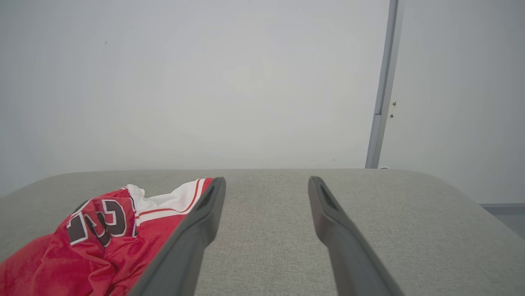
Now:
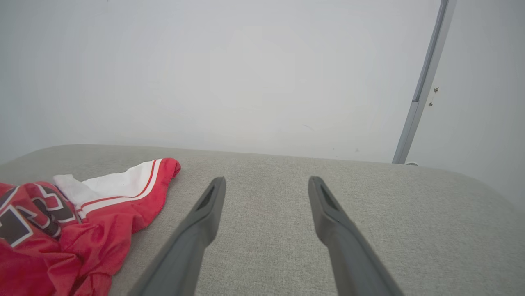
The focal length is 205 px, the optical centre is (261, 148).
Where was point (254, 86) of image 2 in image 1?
[239, 110]
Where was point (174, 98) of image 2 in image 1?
[169, 124]
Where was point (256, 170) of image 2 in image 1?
[246, 182]
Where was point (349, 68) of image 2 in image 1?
[318, 91]
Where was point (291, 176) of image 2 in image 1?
[275, 184]
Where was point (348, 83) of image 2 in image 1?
[319, 103]
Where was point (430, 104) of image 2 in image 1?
[391, 116]
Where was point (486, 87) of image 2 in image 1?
[436, 98]
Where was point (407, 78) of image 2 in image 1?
[367, 96]
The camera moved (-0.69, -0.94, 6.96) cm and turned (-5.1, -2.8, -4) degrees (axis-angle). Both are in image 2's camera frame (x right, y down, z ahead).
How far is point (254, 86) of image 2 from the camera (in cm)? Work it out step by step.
Match in image 1: (239, 110)
Lens distortion: small
Corrected for the turn = (239, 110) rotated by (5.1, 2.8, 4) degrees = (252, 90)
Parallax in y = 90 - 86 = 4 px, too small to triangulate
Depth by eye: about 53.7 cm
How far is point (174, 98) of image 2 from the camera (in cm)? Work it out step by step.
Match in image 1: (169, 124)
Lens distortion: small
Corrected for the turn = (169, 124) rotated by (5.1, 2.8, 4) degrees = (182, 100)
Parallax in x = 182 - 174 = 8 px, too small to triangulate
Depth by eye: about 57.9 cm
